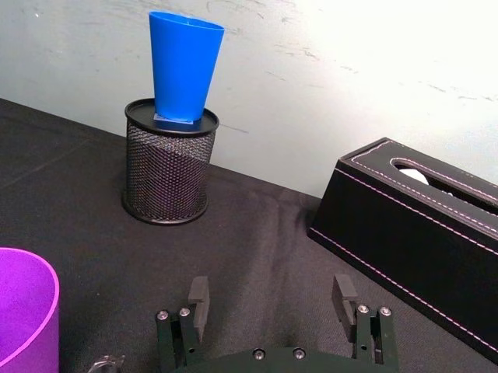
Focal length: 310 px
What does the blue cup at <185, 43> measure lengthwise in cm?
9.4
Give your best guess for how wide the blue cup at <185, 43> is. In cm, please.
5.0
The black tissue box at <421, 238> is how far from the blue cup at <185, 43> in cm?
24.8
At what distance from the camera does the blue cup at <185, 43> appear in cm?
23.8
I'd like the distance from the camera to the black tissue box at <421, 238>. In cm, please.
25.3
